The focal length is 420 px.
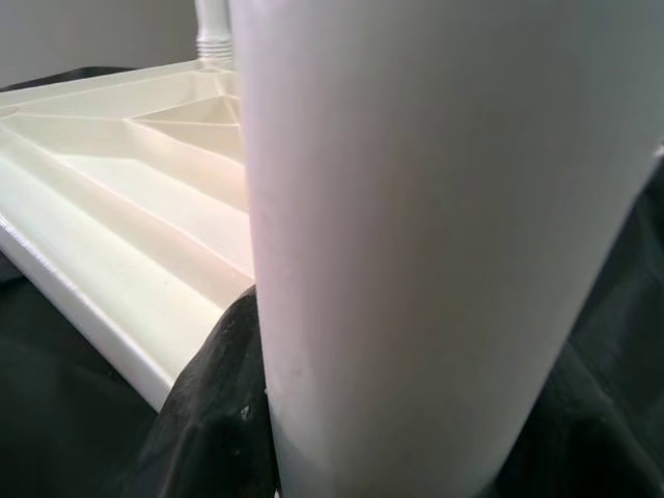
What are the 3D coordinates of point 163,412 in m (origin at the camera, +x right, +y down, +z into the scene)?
(-0.024, 0.025, 0.060)

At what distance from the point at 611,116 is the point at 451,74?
0.019 m

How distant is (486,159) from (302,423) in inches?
1.63

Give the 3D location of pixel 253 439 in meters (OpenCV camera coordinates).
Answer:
(-0.011, 0.027, 0.058)

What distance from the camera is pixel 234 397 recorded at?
2.23 inches

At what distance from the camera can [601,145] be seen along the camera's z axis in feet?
0.154

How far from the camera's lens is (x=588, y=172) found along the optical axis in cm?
4.8

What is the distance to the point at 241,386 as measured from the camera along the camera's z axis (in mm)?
58

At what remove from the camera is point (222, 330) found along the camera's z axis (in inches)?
2.68

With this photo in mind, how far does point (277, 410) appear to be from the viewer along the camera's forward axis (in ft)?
0.195

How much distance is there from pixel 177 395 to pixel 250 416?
1.2 cm

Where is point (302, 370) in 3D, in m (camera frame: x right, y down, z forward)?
(-0.004, 0.017, 0.054)

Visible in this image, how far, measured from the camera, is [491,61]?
0.041 metres

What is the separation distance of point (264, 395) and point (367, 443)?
0.016 metres

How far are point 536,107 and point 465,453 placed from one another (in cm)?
4.4

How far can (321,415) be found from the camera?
0.181 ft

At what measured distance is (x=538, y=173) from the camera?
4.7 cm

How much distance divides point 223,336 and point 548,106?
0.178 feet
